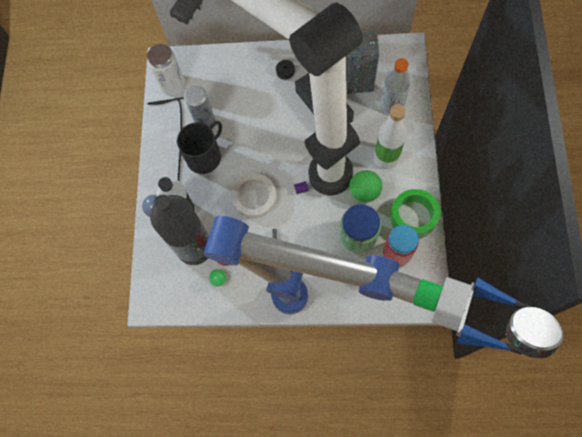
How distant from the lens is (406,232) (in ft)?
4.204

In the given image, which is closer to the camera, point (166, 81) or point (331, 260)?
point (331, 260)

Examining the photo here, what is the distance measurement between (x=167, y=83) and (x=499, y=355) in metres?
1.308

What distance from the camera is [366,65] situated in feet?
4.587

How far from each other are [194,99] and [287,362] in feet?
3.156

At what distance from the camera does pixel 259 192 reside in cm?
144.3

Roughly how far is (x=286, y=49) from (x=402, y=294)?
2.530 feet

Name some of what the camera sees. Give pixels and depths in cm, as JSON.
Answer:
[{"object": "box", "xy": [363, 65], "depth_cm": 139.8}, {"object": "can", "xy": [535, 332], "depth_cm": 103.5}, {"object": "bottle", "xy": [391, 139], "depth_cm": 130.7}]

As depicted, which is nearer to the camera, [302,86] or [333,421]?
[302,86]

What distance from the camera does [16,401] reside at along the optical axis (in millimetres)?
1953

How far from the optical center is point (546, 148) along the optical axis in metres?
1.136

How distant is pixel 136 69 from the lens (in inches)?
92.07

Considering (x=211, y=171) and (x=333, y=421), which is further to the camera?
(x=333, y=421)

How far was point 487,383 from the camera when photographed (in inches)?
75.30

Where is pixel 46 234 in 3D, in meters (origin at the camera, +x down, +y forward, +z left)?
(0.057, 2.136, 0.882)

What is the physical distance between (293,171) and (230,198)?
0.165m

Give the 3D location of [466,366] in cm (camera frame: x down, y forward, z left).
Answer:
(46.4, 193.2, -55.1)

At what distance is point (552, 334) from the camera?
103.4cm
